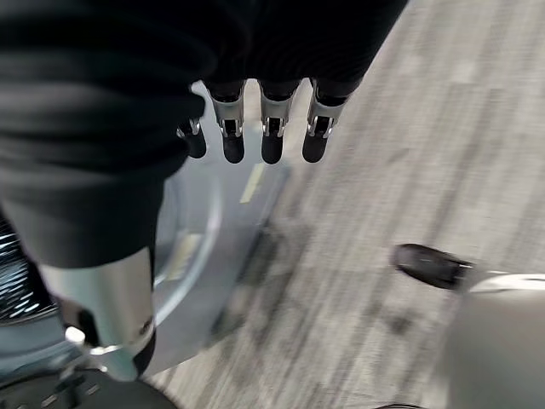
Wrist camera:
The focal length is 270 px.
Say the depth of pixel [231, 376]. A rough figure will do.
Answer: 61cm
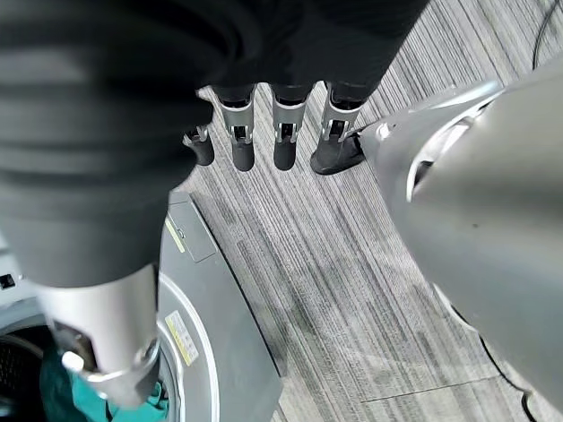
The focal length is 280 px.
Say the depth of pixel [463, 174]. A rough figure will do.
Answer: 13cm
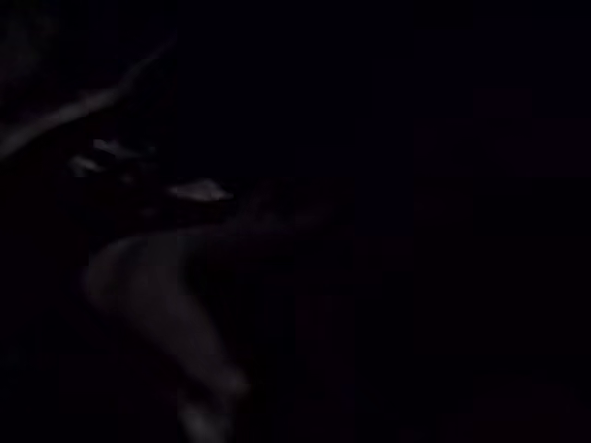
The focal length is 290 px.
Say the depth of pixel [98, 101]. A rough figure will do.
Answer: 7cm
